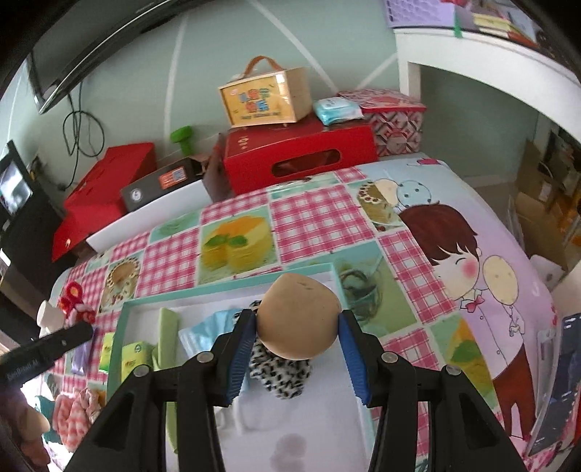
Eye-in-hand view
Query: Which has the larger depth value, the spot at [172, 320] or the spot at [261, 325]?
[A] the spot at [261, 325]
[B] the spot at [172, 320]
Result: B
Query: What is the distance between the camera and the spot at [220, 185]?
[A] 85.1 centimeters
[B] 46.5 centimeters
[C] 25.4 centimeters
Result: B
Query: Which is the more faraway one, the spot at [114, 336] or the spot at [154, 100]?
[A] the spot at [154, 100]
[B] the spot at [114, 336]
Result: A
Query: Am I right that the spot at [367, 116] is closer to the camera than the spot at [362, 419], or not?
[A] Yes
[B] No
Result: B
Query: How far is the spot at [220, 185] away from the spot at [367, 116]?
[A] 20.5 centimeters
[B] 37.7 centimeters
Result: B
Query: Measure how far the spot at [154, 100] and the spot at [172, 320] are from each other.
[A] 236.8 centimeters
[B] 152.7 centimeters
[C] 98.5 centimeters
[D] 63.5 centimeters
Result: D
